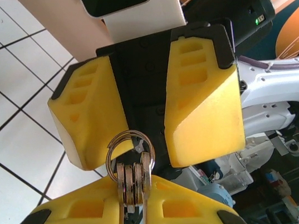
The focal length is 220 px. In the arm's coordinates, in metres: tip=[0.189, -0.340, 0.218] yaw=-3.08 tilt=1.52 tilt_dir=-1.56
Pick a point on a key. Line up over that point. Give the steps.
Key: pixel (132, 179)
Spot straight below the gripper: (132, 187)
Error right in the picture ≈ -0.017 m
Error up in the picture ≈ -0.015 m (as if seen from straight overhead; perspective puts the point's pixel above the landing spot)
Picture right, in the arm's axes = (cos(yaw), sin(yaw)) = (cos(-3.08), sin(-3.08)) = (-0.998, -0.062)
Picture up, in the arm's axes = (-sin(yaw), cos(yaw)) = (0.062, -0.998)
Move = error right * picture right + error up * picture up = -0.017 * (-0.998, -0.062) + (-0.015) * (0.062, -0.998) = (0.016, 0.016) m
Target = tip + move = (0.189, -0.340) + (0.016, 0.016) = (0.205, -0.324) m
Length of the move = sqrt(0.016^2 + 0.016^2) = 0.023 m
Lined up already (within 0.02 m)? 0.023 >= 0.02, so no
